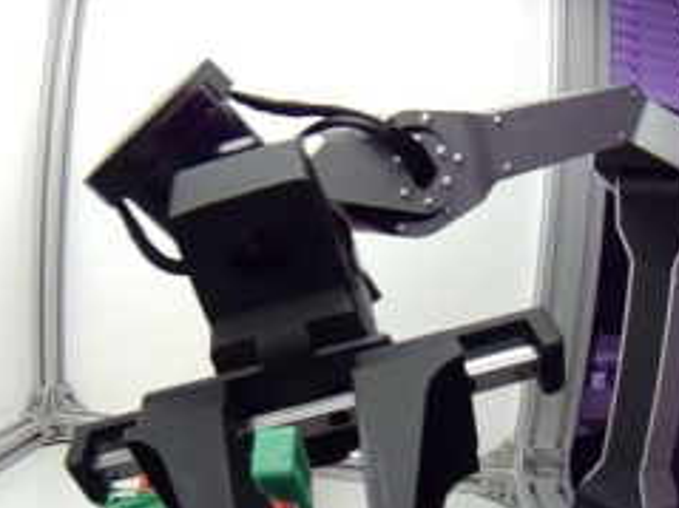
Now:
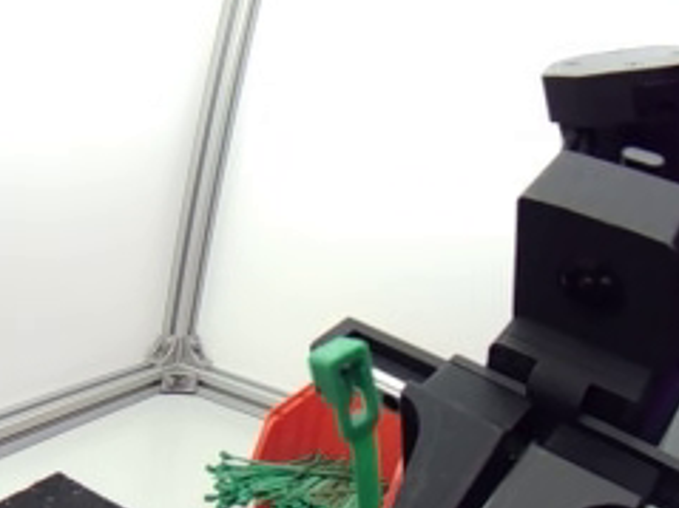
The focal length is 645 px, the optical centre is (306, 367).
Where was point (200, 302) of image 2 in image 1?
[65, 349]
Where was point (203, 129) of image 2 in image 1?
[41, 177]
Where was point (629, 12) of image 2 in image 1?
out of view
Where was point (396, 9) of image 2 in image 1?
[213, 29]
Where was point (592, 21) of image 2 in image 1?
[404, 8]
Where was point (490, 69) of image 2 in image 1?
[310, 72]
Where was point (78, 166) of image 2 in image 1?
out of view
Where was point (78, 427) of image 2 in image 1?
out of view
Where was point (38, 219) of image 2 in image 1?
out of view
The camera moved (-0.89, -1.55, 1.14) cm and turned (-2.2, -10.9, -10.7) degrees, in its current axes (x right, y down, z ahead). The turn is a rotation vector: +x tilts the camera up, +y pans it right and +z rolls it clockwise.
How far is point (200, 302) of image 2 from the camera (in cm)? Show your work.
In image 1: (65, 349)
Lens distortion: too large to triangulate
Estimated depth ≈ 99.4 cm
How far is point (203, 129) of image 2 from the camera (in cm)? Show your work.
In image 1: (41, 177)
Lens distortion: too large to triangulate
Estimated depth ≈ 89.3 cm
